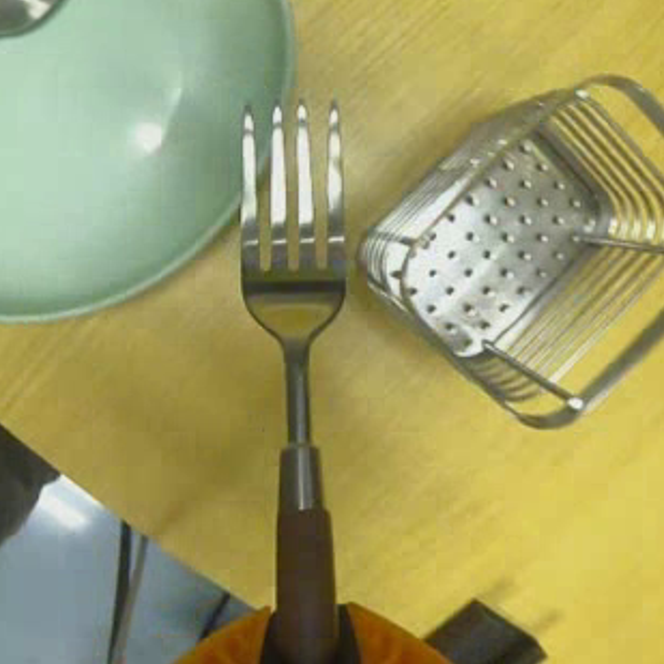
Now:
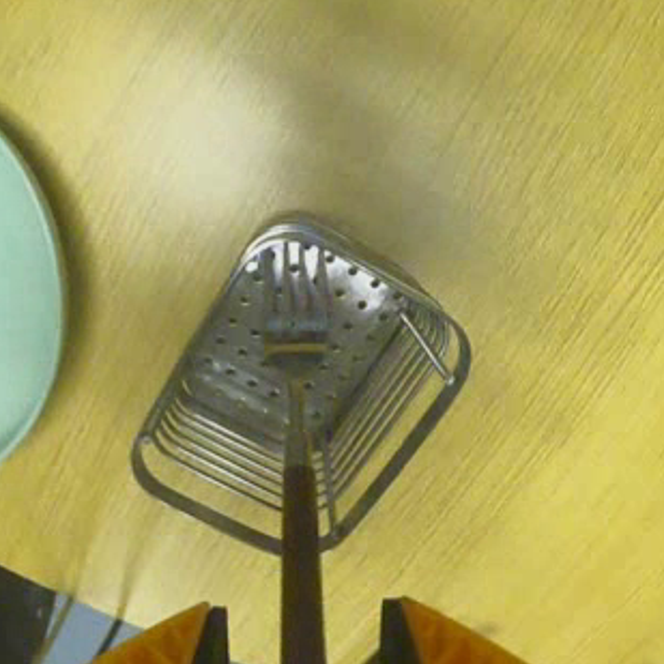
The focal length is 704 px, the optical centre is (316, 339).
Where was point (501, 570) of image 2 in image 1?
[579, 547]
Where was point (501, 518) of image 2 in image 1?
[598, 487]
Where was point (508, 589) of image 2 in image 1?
[578, 571]
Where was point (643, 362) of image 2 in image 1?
out of view
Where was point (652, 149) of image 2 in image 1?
out of view
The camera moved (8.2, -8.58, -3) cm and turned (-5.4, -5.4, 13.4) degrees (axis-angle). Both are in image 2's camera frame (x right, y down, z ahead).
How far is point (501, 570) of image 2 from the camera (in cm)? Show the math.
In image 1: (579, 547)
Lens distortion: too large to triangulate
Depth by eye ≈ 33.6 cm
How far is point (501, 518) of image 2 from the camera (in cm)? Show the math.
In image 1: (598, 487)
Lens distortion: too large to triangulate
Depth by eye ≈ 32.7 cm
